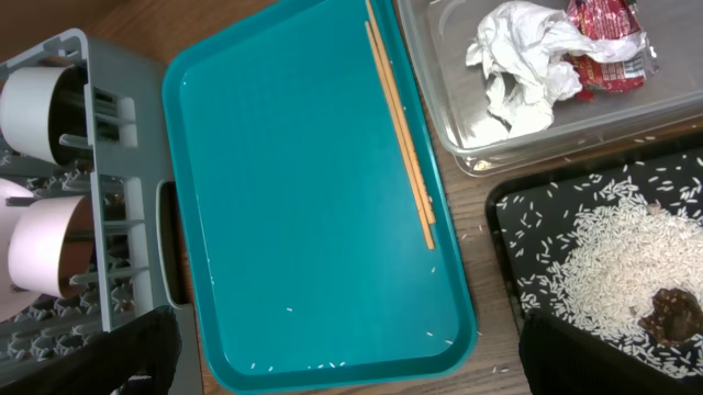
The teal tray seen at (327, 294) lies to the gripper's left.
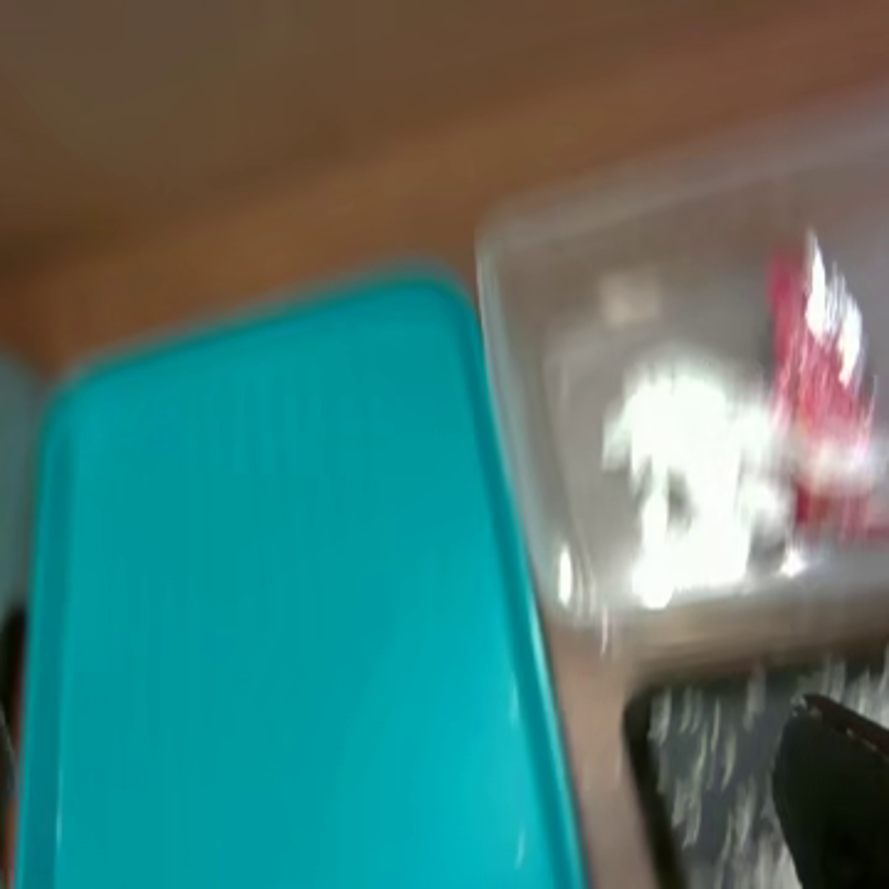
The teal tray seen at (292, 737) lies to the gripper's left.
